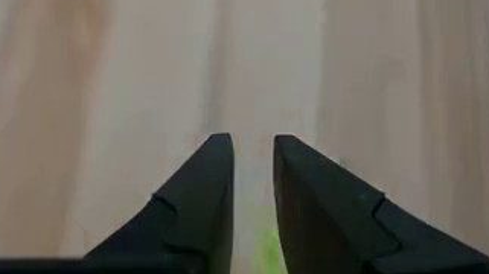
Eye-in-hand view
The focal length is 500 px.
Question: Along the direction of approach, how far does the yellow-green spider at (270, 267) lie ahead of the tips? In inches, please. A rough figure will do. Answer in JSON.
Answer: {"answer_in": 2}

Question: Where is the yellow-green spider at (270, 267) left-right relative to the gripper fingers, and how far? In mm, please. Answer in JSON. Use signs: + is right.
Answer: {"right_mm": 12}

